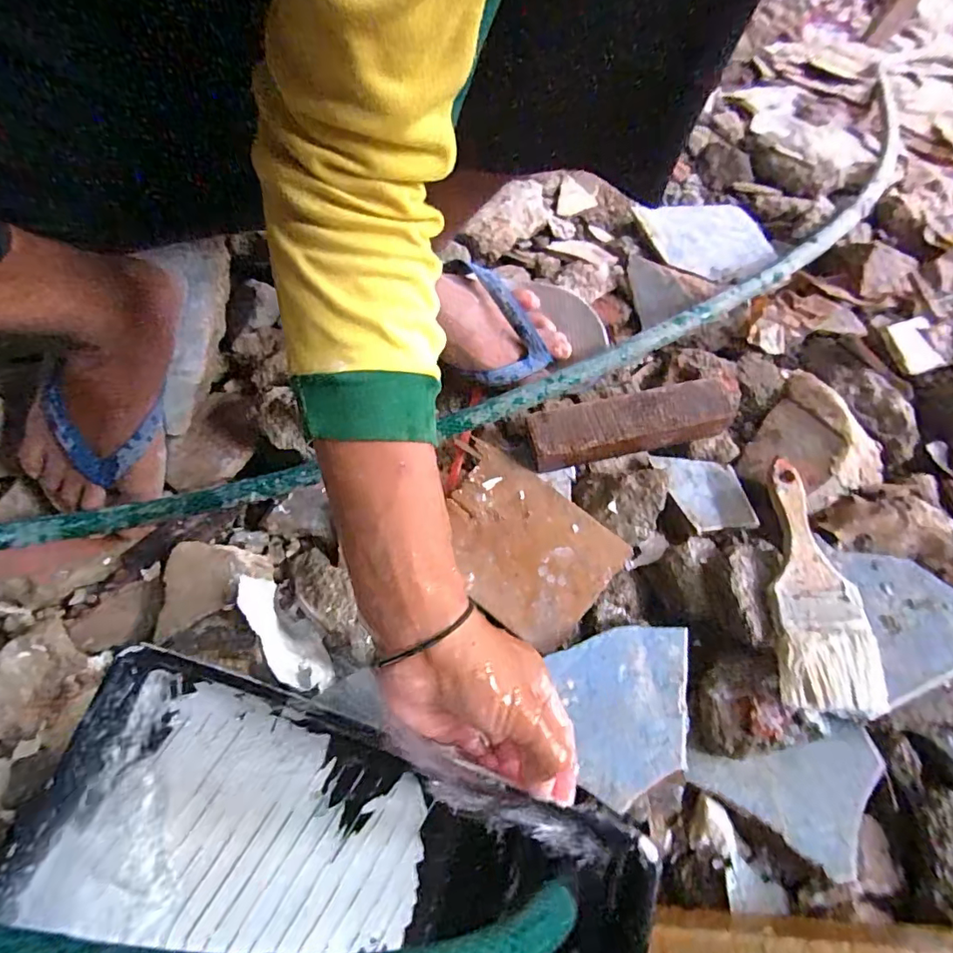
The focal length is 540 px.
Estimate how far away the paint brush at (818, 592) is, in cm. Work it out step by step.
Opposite edges: (784, 458), (821, 714)
Real span across the line of sight ≈ 19.5 cm
Span in the image = √((821 − 784)² + (714 − 458)²) = 259 px
Distance = focal length × real span / span in the image = 540 × 19.5 / 259 = 40.7 cm
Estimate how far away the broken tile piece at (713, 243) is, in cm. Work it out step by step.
Opposite edges: (632, 209), (776, 259)
Real span across the line of sight ≈ 16.8 cm
Span in the image = √((776 − 632)² + (259 − 209)²) = 152 px
Distance = focal length × real span / span in the image = 540 × 16.8 / 152 = 59.7 cm
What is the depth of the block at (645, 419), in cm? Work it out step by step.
Opposite edges: (531, 444), (737, 403)
Real span across the line of sight ≈ 18.6 cm
Span in the image = √((737 − 531)² + (444 − 403)²) = 210 px
Distance = focal length × real span / span in the image = 540 × 18.6 / 210 = 47.8 cm
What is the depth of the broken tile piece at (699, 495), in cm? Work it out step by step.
Opposite edges: (651, 458), (758, 527)
Real span across the line of sight ≈ 11.2 cm
Span in the image = √((758 − 651)² + (527 − 458)²) = 127 px
Distance = focal length × real span / span in the image = 540 × 11.2 / 127 = 47.6 cm
